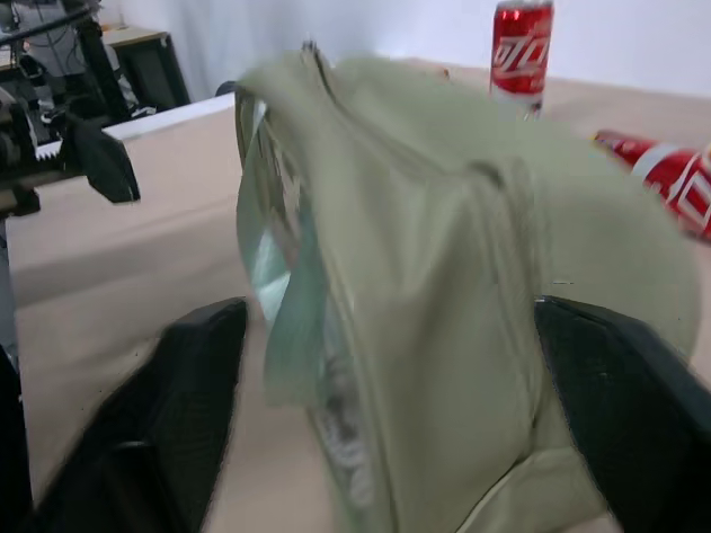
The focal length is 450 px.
Measured from the camera, pixel column 256, row 194 is 9 in away.
Going straight from pixel column 159, row 390 to pixel column 256, row 194 covers 7 in.
Seen from the camera, pixel column 273, row 263 lies at a depth of 8 in.
Pixel column 630, row 349 sits 3 in from the camera.
